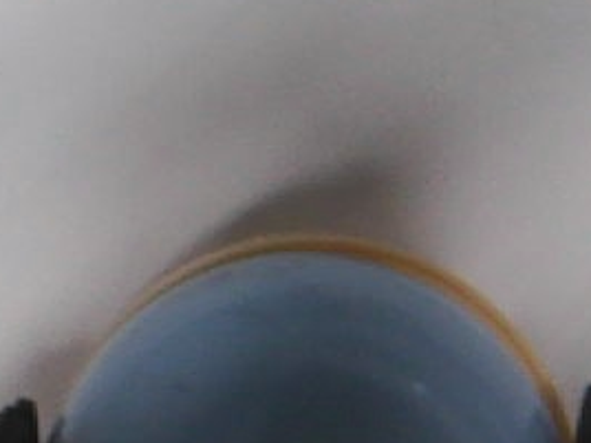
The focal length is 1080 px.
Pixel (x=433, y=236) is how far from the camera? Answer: ~6.3 inches.
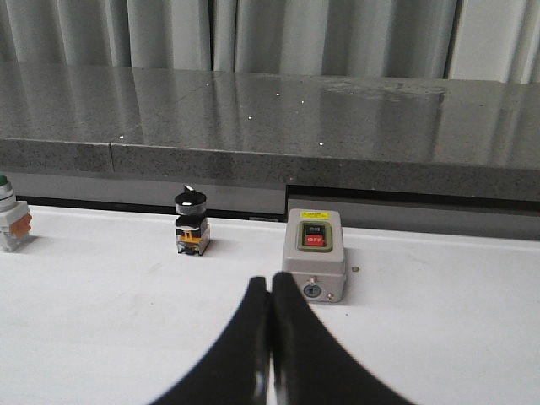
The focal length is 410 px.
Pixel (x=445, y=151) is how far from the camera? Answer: ~20.5 inches.
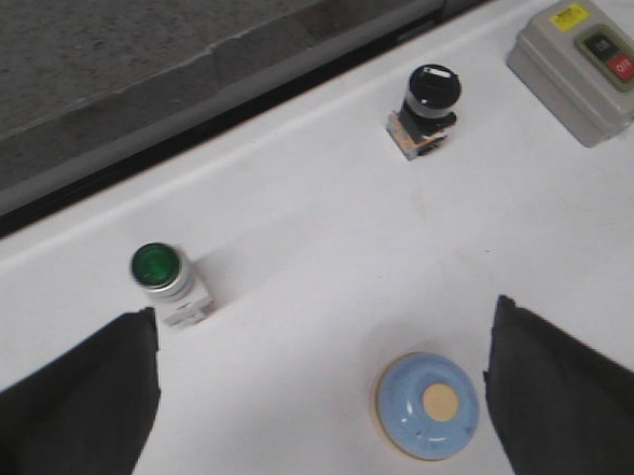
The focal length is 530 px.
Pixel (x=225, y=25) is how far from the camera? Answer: ~11.9 inches.
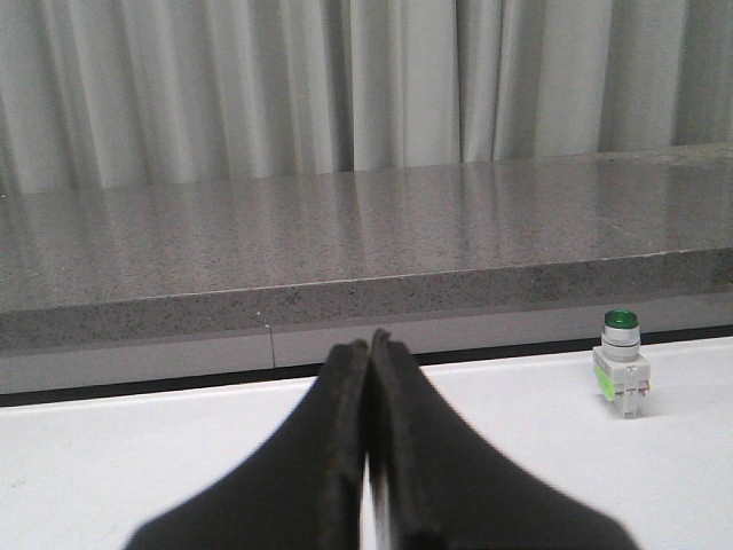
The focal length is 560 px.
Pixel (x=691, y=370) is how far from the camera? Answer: ~20.1 inches.
